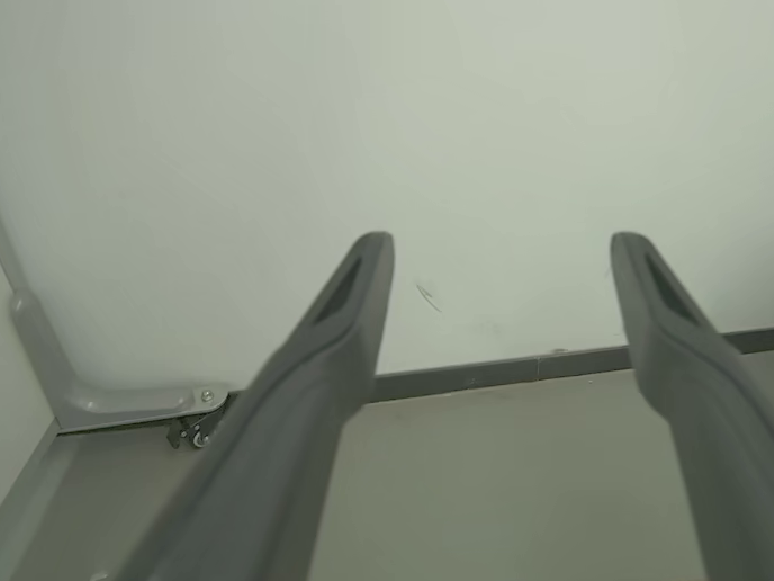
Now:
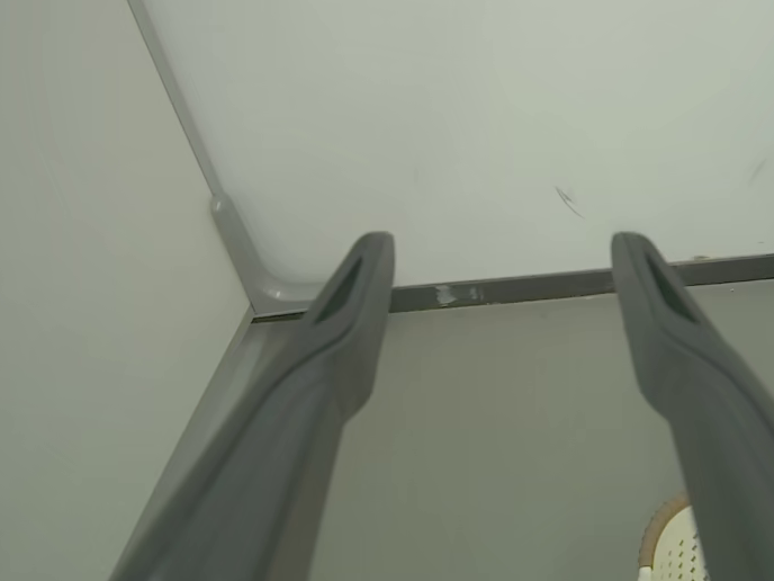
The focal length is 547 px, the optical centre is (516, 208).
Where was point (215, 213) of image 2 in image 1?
[15, 312]
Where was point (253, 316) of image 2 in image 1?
[58, 431]
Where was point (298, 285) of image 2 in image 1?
[117, 392]
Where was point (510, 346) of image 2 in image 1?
[362, 455]
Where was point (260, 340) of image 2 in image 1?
[68, 456]
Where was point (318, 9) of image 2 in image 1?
[156, 95]
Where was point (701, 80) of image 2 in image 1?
[555, 184]
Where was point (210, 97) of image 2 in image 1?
[19, 181]
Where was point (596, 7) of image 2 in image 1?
[455, 112]
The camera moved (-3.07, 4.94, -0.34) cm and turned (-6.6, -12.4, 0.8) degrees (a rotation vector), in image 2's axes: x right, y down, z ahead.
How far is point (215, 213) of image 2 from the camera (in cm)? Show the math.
In image 1: (15, 312)
Lens distortion: too large to triangulate
Estimated depth ≈ 78.9 cm
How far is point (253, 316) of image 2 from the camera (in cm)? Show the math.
In image 1: (58, 431)
Lens distortion: too large to triangulate
Estimated depth ≈ 86.1 cm
